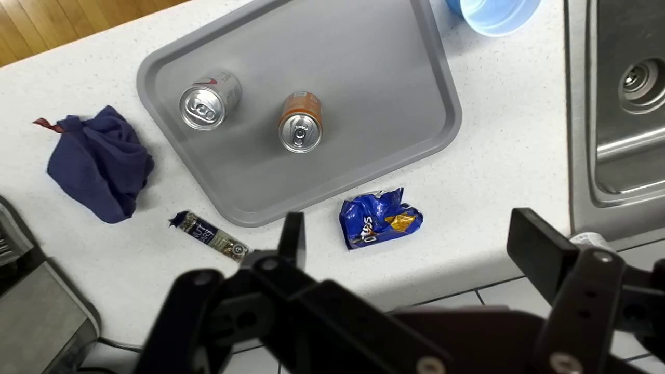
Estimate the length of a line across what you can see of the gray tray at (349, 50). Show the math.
True span ≈ 41.5 cm
Edge pixels: (174, 148), (439, 36)
Span in pixels = √((439 - 174)² + (148 - 36)²) = 288 px
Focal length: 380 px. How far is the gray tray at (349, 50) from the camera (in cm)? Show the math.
Distance = focal length × true span / span in pixels = 380 × 41.5 / 288 = 54.8 cm
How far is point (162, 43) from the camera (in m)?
0.519
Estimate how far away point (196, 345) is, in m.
0.082
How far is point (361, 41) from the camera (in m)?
0.529
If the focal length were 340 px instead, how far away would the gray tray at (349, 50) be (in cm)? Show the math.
Distance = focal length × true span / span in pixels = 340 × 41.5 / 288 = 49.0 cm
